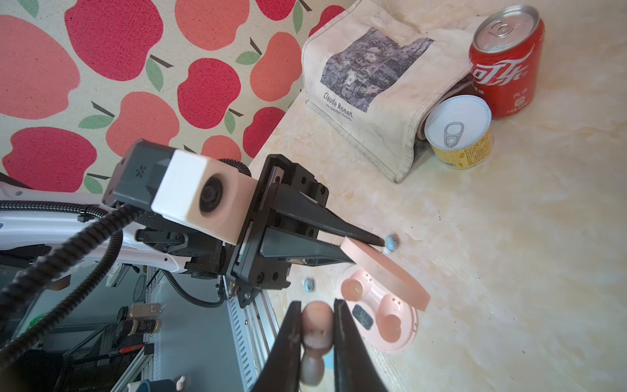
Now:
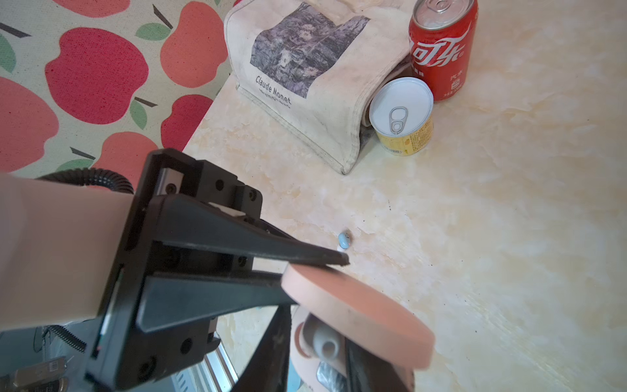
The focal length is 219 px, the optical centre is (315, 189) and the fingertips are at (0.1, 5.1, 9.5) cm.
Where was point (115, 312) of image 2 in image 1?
[248, 243]
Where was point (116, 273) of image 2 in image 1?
[247, 224]
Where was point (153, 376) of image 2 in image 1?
[262, 283]
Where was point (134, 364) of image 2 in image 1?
[255, 273]
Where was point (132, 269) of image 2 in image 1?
[258, 222]
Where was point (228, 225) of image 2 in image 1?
[312, 206]
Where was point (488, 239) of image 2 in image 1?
[546, 261]
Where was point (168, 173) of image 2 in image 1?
[277, 170]
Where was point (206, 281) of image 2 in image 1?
[298, 236]
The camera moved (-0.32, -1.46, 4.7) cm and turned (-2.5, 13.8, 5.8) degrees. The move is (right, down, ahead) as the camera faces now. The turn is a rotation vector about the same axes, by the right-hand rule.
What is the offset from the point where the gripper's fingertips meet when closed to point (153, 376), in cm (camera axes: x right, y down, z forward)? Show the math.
In image 1: (262, 283)
Lens distortion: small
Corrected for the turn = (262, 283) rotated by (2.5, -13.8, -5.8) degrees = (214, 287)
Parallax in y = 287 − 376 = -89 px
Pixels from centre = 287 − 189 = 98 px
Depth = (focal length × move down − pixels from centre × move ahead) / parallax = (219 × (-1.46) − 98 × 4.7) / (-89) = (-319.74 − 460.6) / (-89) = -780.34 / (-89) = 8.8 cm
Right of the camera ≈ -6.5 cm
Down from the camera ≈ 7.0 cm
From the fingertips = (right, down, depth) − fingertips = (-6.5, 7.0, 8.8) − (0.1, 5.1, 9.5) = (-6.6, 1.9, -0.7) cm
Between the fingers? no
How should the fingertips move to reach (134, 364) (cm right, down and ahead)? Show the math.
In image 1: (255, 273)
Lens distortion: small
Corrected for the turn = (255, 273) rotated by (2.5, -13.8, -5.8) degrees = (204, 279)
Parallax in y = 279 − 364 = -85 px
Pixels from centre = 279 − 189 = 90 px
Depth = (focal length × move down − pixels from centre × move ahead) / parallax = (219 × (-1.46) − 90 × 4.7) / (-85) = (-319.74 − 423) / (-85) = -742.74 / (-85) = 8.7 cm
Right of the camera ≈ -7.2 cm
Down from the camera ≈ 6.5 cm
From the fingertips = (right, down, depth) − fingertips = (-7.2, 6.5, 8.7) − (0.1, 5.1, 9.5) = (-7.3, 1.4, -0.8) cm
Between the fingers? no
